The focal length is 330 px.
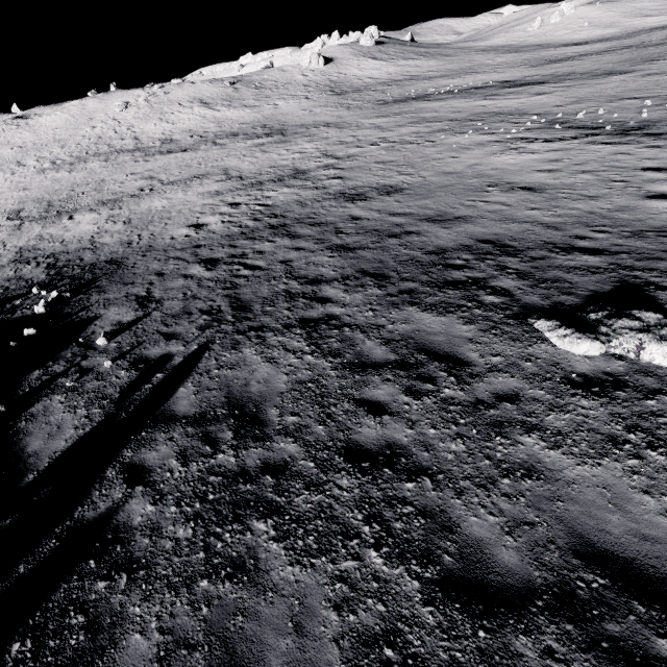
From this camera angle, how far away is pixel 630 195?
1226cm

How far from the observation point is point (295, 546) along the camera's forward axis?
168 inches

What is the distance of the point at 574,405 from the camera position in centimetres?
546

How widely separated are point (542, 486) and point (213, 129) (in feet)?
155

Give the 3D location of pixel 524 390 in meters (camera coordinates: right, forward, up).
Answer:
(3.37, 5.88, -1.00)

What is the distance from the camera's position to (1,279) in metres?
15.3

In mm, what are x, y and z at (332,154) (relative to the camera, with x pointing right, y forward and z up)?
(-38, 24219, 12980)

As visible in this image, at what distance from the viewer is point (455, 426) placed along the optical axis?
550cm

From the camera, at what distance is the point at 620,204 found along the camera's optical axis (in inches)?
464

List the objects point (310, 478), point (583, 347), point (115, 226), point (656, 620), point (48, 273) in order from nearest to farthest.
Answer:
point (656, 620), point (310, 478), point (583, 347), point (48, 273), point (115, 226)

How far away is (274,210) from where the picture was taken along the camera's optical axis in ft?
56.6

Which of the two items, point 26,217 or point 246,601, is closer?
point 246,601

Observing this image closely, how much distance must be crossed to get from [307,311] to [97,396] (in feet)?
16.7

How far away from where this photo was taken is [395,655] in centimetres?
333

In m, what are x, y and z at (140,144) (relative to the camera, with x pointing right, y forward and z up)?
(-22.39, 38.62, 21.91)

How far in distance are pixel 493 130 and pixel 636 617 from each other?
26440 mm

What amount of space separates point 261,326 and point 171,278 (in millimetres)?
5594

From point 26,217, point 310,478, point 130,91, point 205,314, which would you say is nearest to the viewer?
point 310,478

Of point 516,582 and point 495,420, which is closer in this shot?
point 516,582

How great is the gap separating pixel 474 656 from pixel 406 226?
12122 mm

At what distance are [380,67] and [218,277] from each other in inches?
2608

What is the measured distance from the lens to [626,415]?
5180 millimetres
